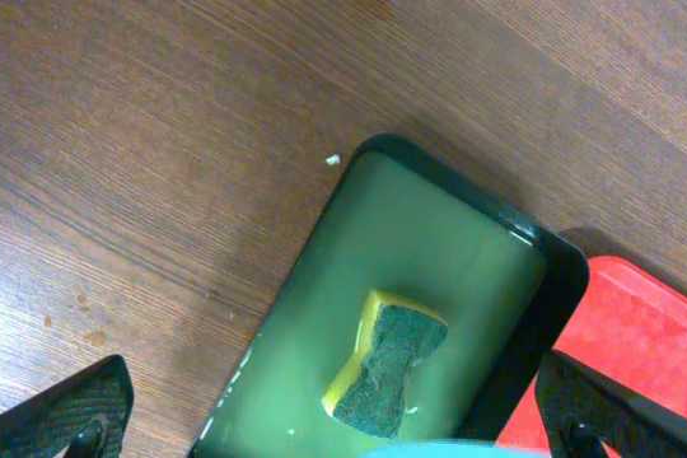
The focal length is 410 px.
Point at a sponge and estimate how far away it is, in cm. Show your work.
Pixel: (402, 328)
Edge pixels: (357, 428), (413, 302)
Size in the image = √((413 - 357)² + (428 - 302)²) = 138 px
True size ≈ 9.3 cm
Distance from the camera = focal length × true size / size in the image = 410 × 9.3 / 138 = 27.6 cm
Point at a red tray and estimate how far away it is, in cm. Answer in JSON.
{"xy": [643, 335], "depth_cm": 34.2}
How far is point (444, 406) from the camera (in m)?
0.318
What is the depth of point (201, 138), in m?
0.269
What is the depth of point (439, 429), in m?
0.320
